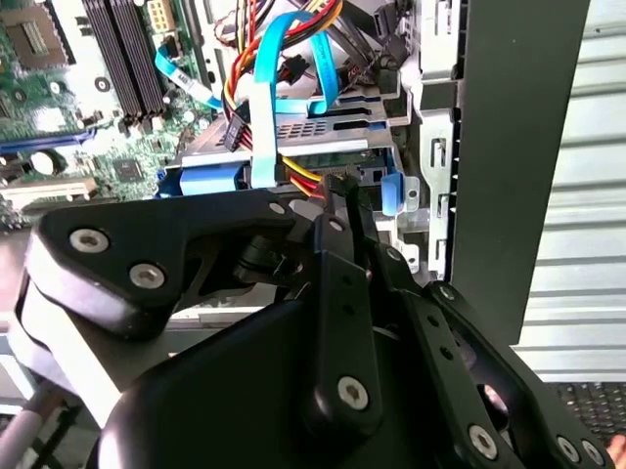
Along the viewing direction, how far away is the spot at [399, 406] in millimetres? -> 76
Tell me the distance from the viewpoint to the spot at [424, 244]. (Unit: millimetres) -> 184
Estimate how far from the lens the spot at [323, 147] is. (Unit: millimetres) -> 174
